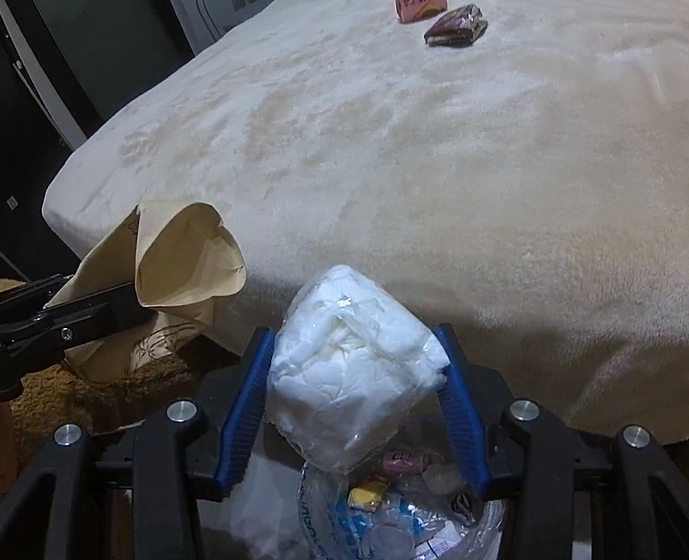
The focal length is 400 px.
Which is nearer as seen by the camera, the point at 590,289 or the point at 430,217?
the point at 590,289

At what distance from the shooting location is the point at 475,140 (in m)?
0.23

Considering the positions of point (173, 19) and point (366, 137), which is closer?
point (366, 137)

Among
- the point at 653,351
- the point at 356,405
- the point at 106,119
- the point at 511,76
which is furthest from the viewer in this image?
the point at 106,119

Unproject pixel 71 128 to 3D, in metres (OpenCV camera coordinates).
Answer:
(-0.990, -0.514, 1.104)

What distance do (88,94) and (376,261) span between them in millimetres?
1522

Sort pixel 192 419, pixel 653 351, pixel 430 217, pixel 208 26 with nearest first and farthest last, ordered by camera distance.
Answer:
pixel 192 419 → pixel 653 351 → pixel 430 217 → pixel 208 26

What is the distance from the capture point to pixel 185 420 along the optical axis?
0.247 feet

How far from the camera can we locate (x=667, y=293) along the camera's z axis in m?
0.15

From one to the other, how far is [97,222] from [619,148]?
1.595 ft

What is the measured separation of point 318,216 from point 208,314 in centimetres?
12.7

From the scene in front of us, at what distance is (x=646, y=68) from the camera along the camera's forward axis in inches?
8.09

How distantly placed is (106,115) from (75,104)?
5.92 inches

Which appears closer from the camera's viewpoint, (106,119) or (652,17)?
(652,17)

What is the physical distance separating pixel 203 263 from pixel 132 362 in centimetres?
5.9

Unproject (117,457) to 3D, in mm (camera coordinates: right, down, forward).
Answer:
(-48, 39, 68)

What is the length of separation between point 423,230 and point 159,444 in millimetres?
186

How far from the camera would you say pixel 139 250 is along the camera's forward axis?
130 millimetres

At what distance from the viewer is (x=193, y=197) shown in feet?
1.07

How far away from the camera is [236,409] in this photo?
0.274 ft

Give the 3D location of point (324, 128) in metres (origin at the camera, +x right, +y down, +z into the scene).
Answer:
(-0.016, -0.120, 0.298)

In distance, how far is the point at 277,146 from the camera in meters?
0.31

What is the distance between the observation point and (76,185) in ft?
1.48
